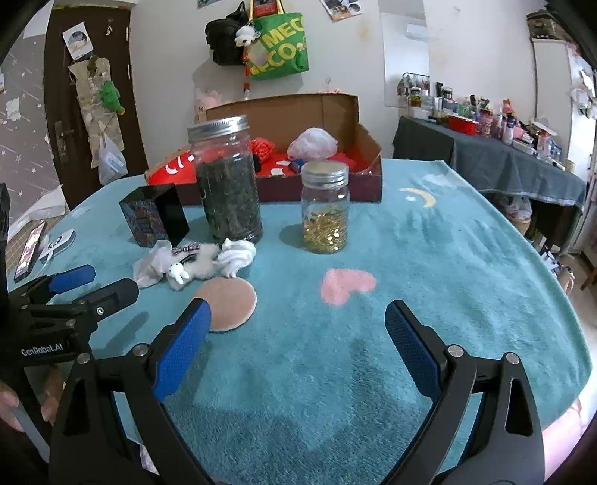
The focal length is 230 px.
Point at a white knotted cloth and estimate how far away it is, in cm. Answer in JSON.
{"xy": [237, 256], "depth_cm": 17.7}
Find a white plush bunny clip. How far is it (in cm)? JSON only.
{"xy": [179, 274], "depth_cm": 18.1}
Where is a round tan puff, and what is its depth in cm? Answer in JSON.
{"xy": [230, 304], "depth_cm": 16.0}
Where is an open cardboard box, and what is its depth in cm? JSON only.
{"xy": [281, 189], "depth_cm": 29.3}
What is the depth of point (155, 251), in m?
0.203
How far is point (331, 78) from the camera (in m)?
1.081
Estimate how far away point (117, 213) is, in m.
0.349
